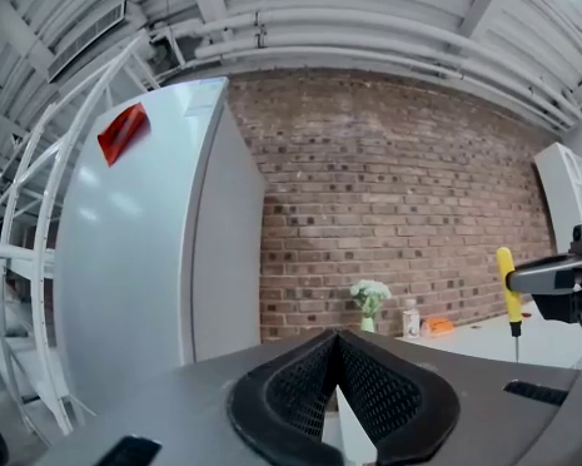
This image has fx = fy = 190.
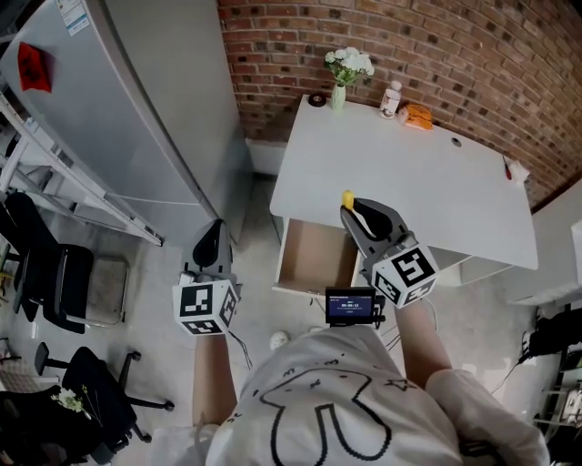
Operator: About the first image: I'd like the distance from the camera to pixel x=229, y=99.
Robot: 1.186 metres
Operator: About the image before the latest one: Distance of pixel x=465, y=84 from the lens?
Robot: 0.917 metres
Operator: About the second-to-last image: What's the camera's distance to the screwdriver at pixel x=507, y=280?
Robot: 0.129 metres
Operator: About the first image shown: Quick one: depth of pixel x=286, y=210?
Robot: 0.948 metres
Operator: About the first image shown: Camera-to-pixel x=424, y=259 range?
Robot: 0.794 metres
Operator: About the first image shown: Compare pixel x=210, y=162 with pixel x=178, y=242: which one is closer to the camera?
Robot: pixel x=178, y=242
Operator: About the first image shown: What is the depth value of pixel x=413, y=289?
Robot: 0.774 metres
